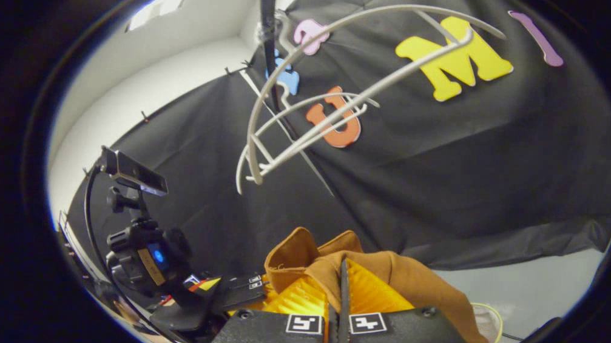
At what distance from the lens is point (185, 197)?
3.946 feet

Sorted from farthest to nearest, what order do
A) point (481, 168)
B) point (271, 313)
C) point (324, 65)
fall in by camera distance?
point (324, 65) > point (481, 168) > point (271, 313)

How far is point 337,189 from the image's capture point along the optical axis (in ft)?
3.65

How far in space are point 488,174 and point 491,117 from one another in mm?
236

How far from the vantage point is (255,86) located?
1.14 metres

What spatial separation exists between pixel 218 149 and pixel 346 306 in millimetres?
1238

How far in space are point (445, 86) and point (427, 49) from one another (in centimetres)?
16.4

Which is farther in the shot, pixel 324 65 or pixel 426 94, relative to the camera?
pixel 324 65

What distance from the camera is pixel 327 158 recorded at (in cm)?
105.3

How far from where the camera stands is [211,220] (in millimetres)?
1208

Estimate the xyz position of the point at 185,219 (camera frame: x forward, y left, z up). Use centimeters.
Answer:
(112.2, 84.8, -34.6)

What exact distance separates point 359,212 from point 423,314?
41.38 inches

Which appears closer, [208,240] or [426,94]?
[426,94]

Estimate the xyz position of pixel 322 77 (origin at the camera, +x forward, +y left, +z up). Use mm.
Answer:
(826, -63, 508)

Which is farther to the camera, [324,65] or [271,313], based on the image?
[324,65]

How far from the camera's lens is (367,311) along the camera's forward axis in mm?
69

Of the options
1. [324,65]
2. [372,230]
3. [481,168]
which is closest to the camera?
[481,168]

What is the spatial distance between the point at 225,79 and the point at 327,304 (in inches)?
55.55

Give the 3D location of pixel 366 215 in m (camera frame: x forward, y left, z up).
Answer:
(1.024, -0.336, -0.280)

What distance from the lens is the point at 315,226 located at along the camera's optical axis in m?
1.13

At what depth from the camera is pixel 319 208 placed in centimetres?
111.6

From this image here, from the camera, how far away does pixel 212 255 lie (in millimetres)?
1087

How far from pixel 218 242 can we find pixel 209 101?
106.1cm
